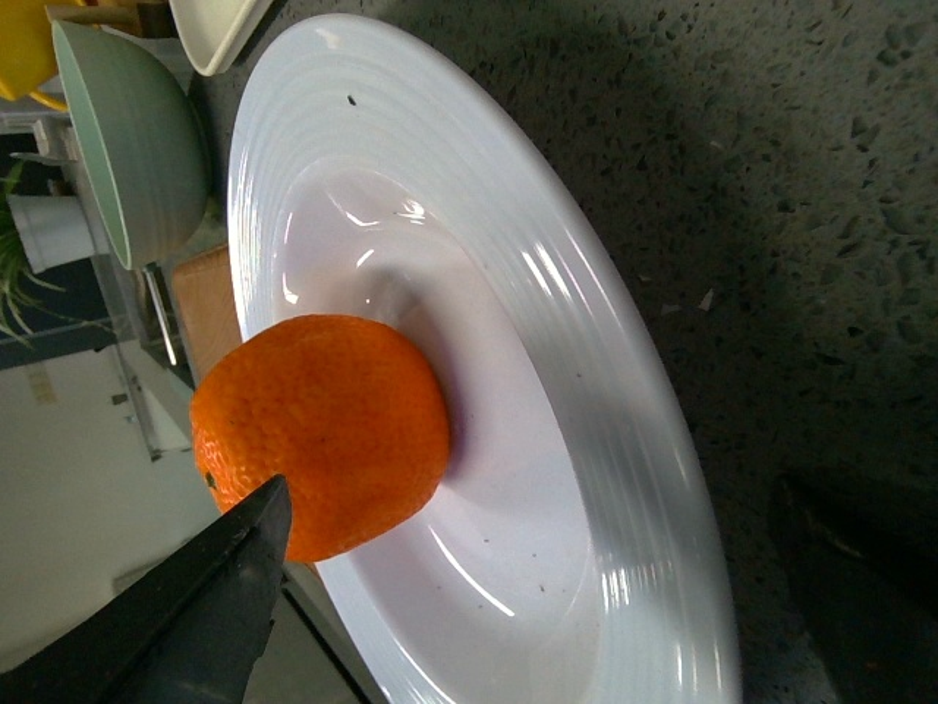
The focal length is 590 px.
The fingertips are 3.9 centimetres off the countertop.
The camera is 9.2 centimetres above the countertop.
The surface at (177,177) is 2.5 centimetres above the countertop.
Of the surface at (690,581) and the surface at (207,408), the surface at (207,408) is higher.
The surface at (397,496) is 3.3 centimetres above the countertop.
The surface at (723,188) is 0.0 centimetres above the countertop.
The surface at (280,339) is 4.6 centimetres above the countertop.
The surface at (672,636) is 2.9 centimetres above the countertop.
